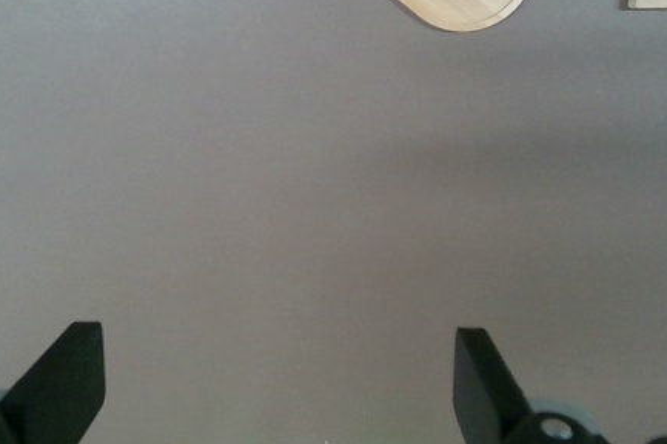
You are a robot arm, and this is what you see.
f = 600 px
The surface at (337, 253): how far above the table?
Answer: 0.0 centimetres
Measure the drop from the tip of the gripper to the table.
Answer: 45.3 centimetres
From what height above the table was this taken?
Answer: 59.9 centimetres
